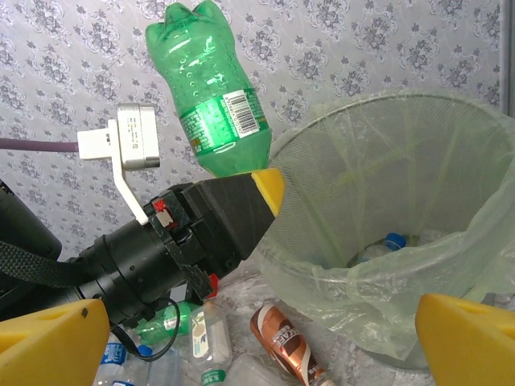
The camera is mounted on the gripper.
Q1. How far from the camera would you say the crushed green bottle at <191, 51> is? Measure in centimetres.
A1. Roughly 21.6 centimeters.

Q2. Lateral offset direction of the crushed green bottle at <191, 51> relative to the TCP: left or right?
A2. Left.

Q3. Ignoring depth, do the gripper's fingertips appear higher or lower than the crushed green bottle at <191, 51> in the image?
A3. Lower.

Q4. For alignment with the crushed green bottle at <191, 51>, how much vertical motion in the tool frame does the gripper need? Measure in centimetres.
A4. Up 6.8 centimeters.

